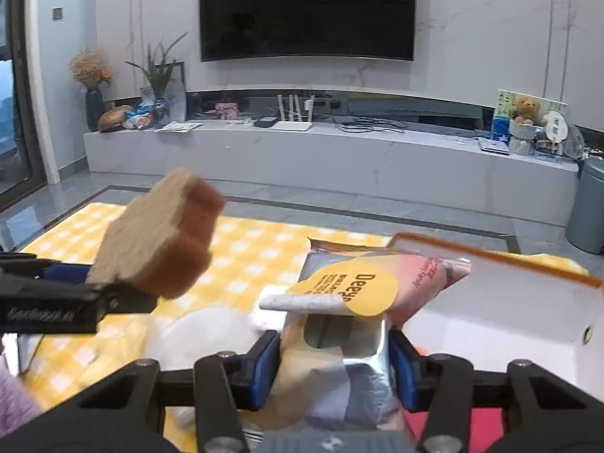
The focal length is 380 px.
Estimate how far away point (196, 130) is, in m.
1.935
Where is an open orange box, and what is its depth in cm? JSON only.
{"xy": [514, 313], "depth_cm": 45.5}
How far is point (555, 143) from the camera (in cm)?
157.6
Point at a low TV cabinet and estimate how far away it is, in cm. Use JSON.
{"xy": [330, 153], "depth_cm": 180.3}
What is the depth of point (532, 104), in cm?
157.3
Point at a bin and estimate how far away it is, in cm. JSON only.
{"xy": [597, 202], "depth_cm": 132.2}
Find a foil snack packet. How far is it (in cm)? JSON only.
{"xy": [354, 313], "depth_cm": 11.7}
